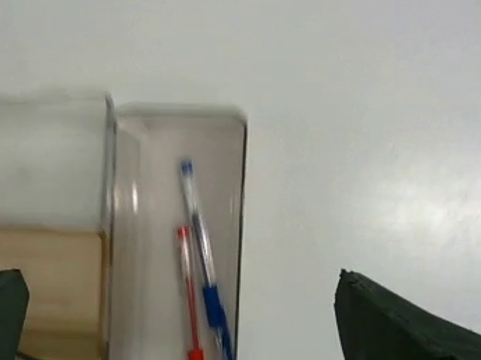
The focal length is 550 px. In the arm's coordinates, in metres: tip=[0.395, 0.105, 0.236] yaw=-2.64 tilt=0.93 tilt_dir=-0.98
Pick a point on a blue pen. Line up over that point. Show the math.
Blue pen: at (209, 285)
Going straight down, the gripper lands at: (231, 259)
Offset right in the picture: about -0.015 m
Offset up in the picture: about -0.017 m
Picture right, in the arm's axes = (cos(yaw), sin(yaw)) = (cos(-2.64), sin(-2.64)) = (-0.877, -0.481)
Picture up, in the arm's axes = (-sin(yaw), cos(yaw)) = (0.481, -0.877)
Move = offset right * picture right + offset up * picture up = -0.015 * (-0.877, -0.481) + (-0.017) * (0.481, -0.877) = (0.005, 0.022) m
Target = tip + move = (0.395, 0.105) + (0.005, 0.022) = (0.400, 0.127) m
Length of the move = sqrt(0.005^2 + 0.022^2) = 0.023 m
Already lined up (within 0.02 m)? 0.023 >= 0.02, so no
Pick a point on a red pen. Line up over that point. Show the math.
Red pen: at (195, 355)
Going straight down, the gripper lands at: (231, 259)
Offset right in the picture: about -0.025 m
Offset up in the picture: about -0.064 m
Picture right, in the arm's axes = (cos(yaw), sin(yaw)) = (cos(-2.64), sin(-2.64)) = (-0.877, -0.481)
Picture up, in the arm's axes = (-sin(yaw), cos(yaw)) = (0.481, -0.877)
Move = offset right * picture right + offset up * picture up = -0.025 * (-0.877, -0.481) + (-0.064) * (0.481, -0.877) = (-0.009, 0.068) m
Target = tip + move = (0.395, 0.105) + (-0.009, 0.068) = (0.386, 0.173) m
Length of the move = sqrt((-0.009)^2 + 0.068^2) = 0.069 m
Already lined up (within 0.02 m)? 0.069 >= 0.02, so no
